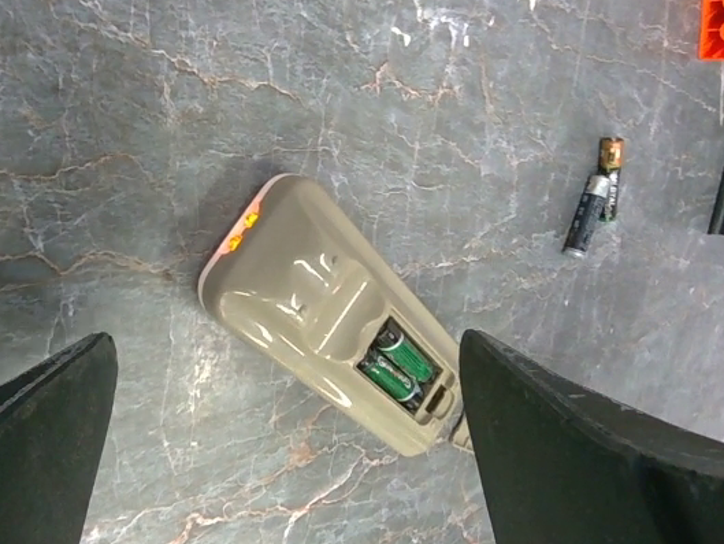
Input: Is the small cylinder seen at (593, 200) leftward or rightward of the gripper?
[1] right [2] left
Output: 1
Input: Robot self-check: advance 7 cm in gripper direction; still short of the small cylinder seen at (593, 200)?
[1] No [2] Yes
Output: 2
